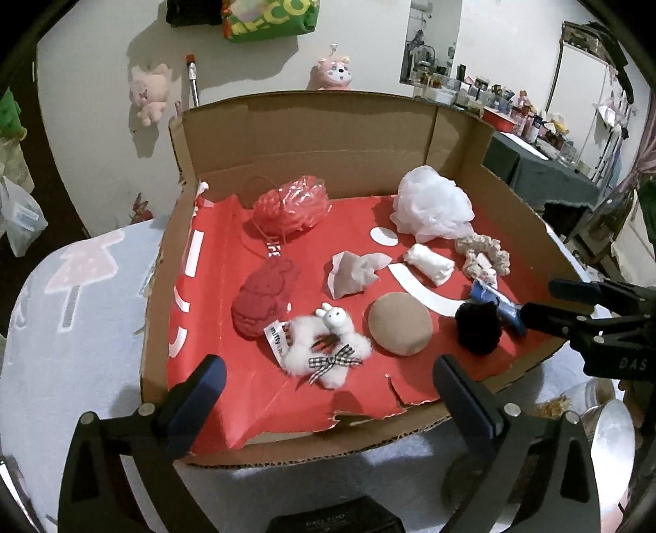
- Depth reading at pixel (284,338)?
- 0.172 metres.
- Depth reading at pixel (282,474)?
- 0.126 metres.
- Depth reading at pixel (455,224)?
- 0.232 metres.
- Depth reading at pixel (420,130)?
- 0.245 metres.
